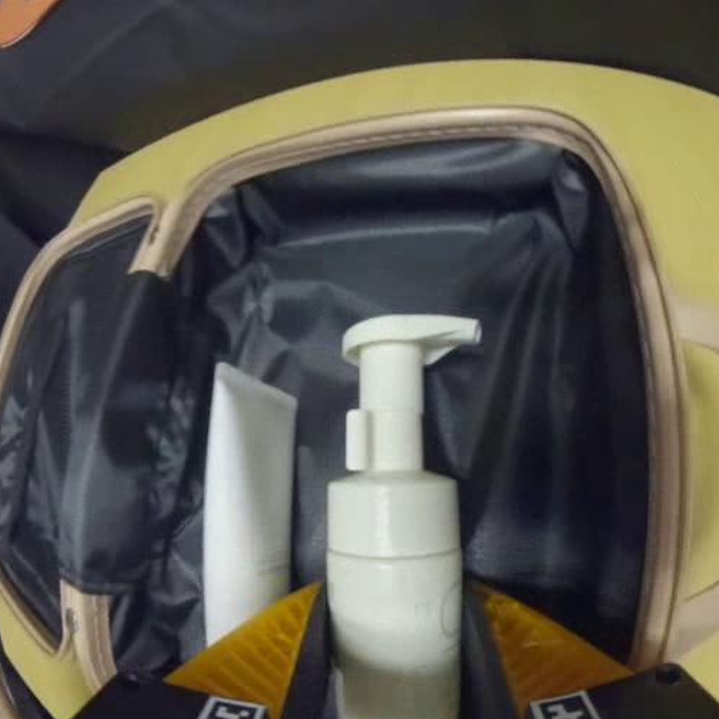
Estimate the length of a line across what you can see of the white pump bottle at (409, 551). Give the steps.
Actual size ≈ 3.7 cm
Opposite edges: (327, 547), (460, 555)
Size in the image = √((460 - 327)² + (555 - 547)²) = 133 px
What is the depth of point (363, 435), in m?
0.135
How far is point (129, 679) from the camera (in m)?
0.072
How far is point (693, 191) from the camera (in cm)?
21.8
